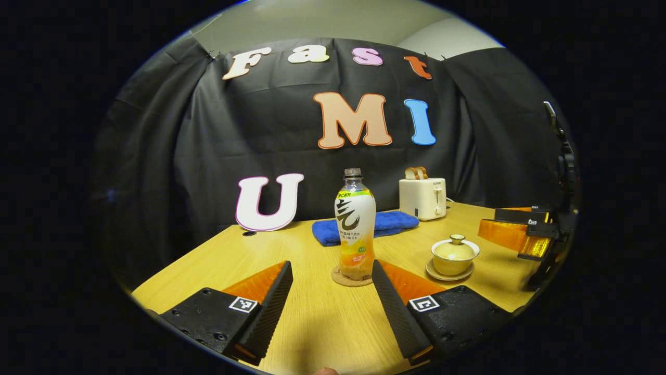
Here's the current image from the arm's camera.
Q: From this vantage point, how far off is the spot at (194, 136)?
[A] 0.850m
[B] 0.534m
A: [B] 0.534m
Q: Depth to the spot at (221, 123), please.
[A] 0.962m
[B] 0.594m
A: [B] 0.594m
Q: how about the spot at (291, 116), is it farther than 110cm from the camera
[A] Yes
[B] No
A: [B] No
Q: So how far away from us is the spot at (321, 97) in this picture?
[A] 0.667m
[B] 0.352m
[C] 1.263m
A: [A] 0.667m
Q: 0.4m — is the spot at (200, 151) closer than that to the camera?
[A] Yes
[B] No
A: [B] No
